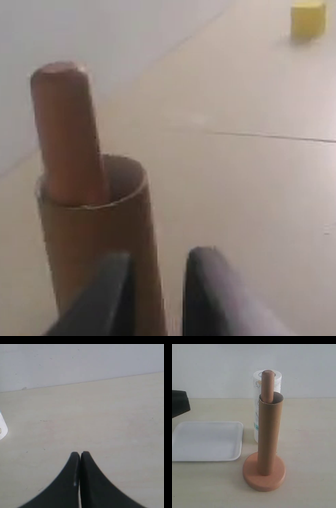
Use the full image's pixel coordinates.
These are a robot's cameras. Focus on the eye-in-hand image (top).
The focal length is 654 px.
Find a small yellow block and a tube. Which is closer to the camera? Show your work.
Small yellow block: at (307, 18), depth ≈ 139.5 cm
Tube: at (101, 220), depth ≈ 26.9 cm
Comparison: 26.9 < 139.5
Closer: tube
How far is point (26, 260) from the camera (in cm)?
72.5
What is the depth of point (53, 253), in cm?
28.5
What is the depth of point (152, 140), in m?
0.996
